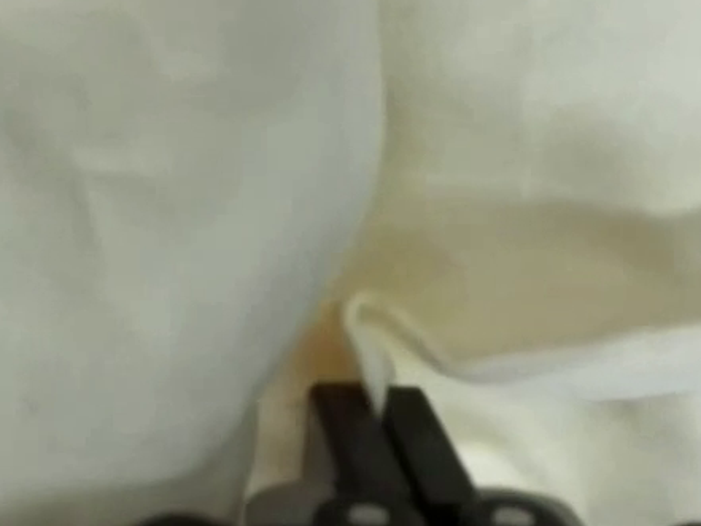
Let me check the distance from the spot at 215,363 to the spot at 188,372. Use mm. Answer in JSON.
Answer:
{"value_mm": 4}
Let me check the distance from the spot at 596,174 to the spot at 552,148. Use mm. Answer in JSON.
Answer:
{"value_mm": 8}
Let me check the distance from the spot at 635,102 to the spot at 447,259. Use mm. Answer in JSON.
Answer:
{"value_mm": 38}
